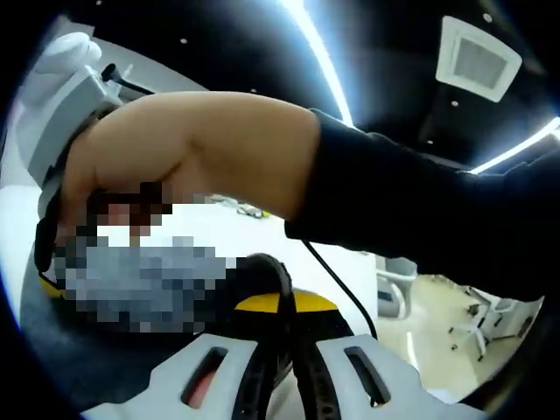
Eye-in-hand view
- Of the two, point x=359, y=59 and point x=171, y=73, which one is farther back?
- That would be point x=171, y=73.
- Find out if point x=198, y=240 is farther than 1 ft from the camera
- yes
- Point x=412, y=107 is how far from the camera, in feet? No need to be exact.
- Roughly 7 ft.
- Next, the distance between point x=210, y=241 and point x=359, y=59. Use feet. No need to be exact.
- Somewhere around 8 ft.
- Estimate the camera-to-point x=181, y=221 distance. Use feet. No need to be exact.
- 2 ft, roughly.
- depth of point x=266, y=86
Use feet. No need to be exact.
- I'd say 9 ft.
